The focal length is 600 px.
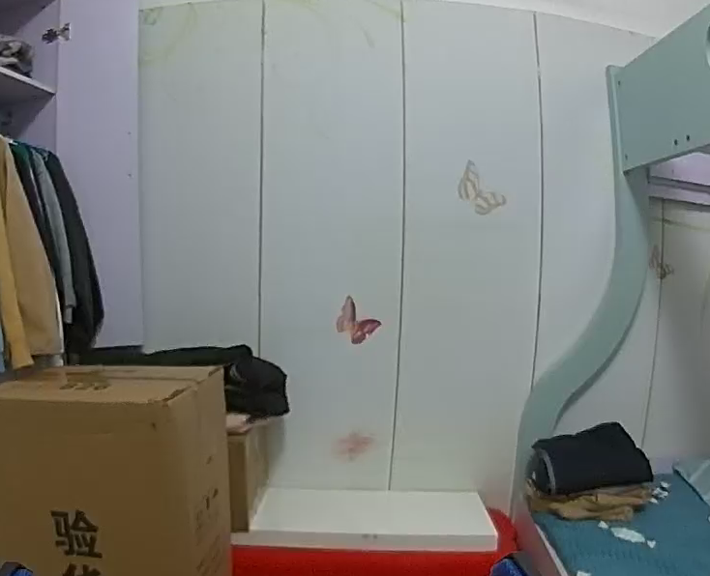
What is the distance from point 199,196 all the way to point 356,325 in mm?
589

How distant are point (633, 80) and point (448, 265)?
30.94 inches

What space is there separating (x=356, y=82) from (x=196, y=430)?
1.109 metres

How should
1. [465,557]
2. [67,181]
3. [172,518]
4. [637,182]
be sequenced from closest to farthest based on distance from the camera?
[172,518] < [465,557] < [67,181] < [637,182]

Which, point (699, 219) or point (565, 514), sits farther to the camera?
point (699, 219)

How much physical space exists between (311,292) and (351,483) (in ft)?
1.920

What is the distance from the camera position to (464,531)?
4.725ft

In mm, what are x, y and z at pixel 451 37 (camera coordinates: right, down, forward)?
(306, -760, 1677)

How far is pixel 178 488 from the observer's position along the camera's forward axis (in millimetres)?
987

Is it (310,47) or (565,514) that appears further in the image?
(310,47)

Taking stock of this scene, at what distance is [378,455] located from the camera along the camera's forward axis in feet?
5.674

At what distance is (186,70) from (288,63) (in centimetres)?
30.7

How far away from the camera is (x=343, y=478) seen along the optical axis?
1734mm

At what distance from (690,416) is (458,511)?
847mm

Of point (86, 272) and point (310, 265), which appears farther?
point (310, 265)

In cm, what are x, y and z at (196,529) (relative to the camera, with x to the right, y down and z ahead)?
(-29.7, 45.6, 104.1)

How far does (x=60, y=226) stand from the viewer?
144.2cm

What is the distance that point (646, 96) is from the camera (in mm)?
1422

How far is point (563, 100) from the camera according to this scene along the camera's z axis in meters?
1.675

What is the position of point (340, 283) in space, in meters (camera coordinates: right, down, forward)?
(-0.042, -0.013, 1.711)

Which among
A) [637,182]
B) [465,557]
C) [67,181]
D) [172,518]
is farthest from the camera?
[637,182]

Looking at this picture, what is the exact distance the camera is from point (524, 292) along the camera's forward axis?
5.580ft

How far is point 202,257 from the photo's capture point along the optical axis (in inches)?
67.30
